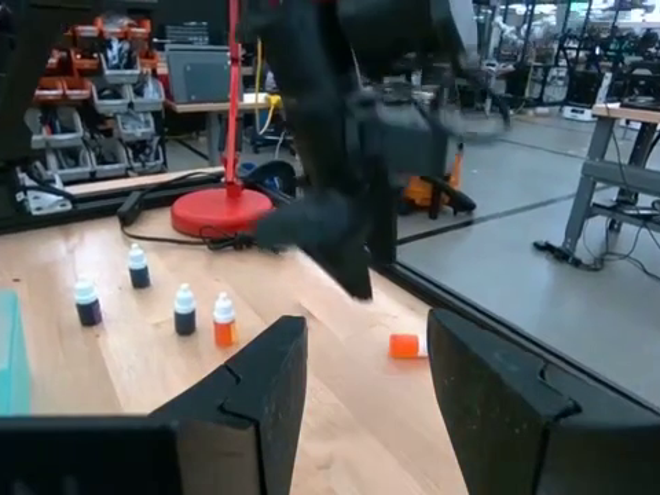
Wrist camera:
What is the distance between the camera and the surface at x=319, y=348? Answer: Roughly 1.3 feet.
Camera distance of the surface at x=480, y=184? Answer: Roughly 11.9 feet.
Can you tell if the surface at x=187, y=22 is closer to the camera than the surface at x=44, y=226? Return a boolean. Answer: False
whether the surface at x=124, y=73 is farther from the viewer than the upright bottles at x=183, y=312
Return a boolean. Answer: True
